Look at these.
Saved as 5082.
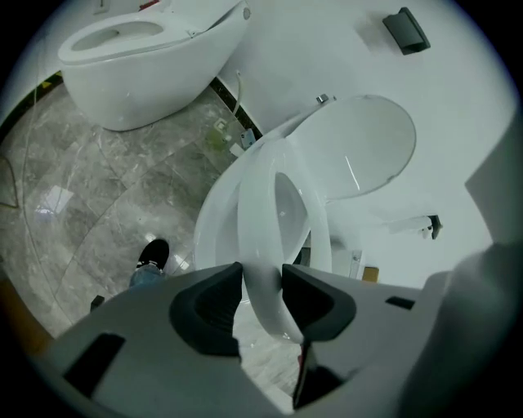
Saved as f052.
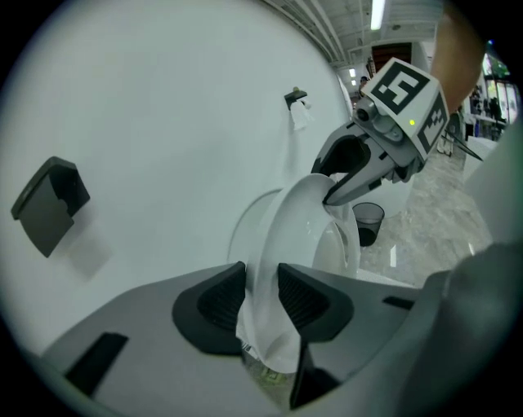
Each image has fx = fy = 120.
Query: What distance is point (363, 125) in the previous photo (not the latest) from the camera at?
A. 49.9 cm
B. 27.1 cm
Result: B
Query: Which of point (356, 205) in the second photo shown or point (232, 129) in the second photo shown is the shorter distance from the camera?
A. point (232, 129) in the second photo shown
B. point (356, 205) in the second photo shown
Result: A
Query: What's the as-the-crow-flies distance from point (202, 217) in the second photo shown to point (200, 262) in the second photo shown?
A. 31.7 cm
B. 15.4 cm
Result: B
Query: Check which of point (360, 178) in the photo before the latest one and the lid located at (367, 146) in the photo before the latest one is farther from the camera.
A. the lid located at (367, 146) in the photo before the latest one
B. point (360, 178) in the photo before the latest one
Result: B
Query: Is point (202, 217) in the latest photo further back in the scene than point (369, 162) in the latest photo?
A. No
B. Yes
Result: B
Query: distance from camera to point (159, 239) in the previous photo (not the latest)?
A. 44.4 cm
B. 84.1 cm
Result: A
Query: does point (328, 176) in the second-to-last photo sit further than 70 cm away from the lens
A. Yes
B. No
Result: B
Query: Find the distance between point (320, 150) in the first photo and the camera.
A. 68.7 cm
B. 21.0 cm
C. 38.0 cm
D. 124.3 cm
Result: C
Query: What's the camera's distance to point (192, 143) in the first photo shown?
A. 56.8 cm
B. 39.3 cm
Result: A
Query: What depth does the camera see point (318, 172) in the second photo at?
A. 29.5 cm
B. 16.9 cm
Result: B
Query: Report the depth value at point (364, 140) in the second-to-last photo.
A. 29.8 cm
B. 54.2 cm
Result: A
